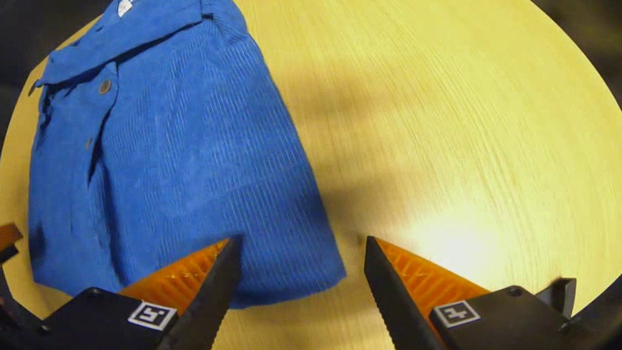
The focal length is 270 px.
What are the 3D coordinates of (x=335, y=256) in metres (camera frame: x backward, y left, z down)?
(-0.152, -0.015, 0.055)

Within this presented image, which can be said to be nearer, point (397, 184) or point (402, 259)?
point (402, 259)

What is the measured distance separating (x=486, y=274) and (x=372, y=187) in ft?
0.346

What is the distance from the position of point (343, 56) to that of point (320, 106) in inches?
2.23

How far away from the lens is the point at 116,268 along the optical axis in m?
0.162

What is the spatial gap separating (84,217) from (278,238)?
19.1 centimetres

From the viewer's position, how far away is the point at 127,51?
0.236 m

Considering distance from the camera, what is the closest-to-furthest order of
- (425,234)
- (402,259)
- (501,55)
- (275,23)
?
1. (402,259)
2. (425,234)
3. (501,55)
4. (275,23)

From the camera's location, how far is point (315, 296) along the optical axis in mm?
152

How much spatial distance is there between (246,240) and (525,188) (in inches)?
7.57

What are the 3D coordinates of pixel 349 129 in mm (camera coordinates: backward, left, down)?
(-176, -26, -35)

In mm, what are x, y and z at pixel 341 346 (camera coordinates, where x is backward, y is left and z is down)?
(-139, -21, 128)

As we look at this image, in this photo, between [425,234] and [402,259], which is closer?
[402,259]

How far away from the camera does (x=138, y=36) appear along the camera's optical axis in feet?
0.787

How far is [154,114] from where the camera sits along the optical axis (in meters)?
0.203

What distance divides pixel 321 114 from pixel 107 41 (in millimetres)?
381

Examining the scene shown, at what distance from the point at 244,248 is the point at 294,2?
0.270m

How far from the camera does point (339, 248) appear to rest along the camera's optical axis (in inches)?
6.17

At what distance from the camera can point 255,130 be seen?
0.179 meters

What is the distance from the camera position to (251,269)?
15.1cm

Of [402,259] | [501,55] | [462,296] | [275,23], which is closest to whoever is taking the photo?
[462,296]

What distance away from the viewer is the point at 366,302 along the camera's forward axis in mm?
146

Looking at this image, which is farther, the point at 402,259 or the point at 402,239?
the point at 402,239
